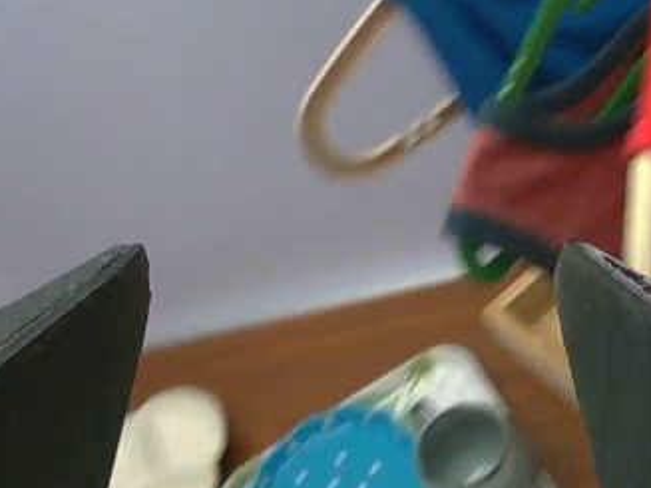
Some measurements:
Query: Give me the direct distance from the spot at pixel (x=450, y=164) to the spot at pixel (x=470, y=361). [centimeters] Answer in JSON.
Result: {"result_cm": 21.0}
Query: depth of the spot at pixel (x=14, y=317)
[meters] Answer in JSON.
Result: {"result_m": 0.108}
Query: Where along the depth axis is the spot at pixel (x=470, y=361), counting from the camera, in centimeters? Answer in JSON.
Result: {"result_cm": 79.3}
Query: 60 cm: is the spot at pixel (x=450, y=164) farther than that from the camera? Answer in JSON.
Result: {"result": true}
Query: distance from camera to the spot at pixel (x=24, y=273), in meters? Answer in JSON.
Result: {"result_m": 1.108}
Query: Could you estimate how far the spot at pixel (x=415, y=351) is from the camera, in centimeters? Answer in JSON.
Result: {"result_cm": 86.4}
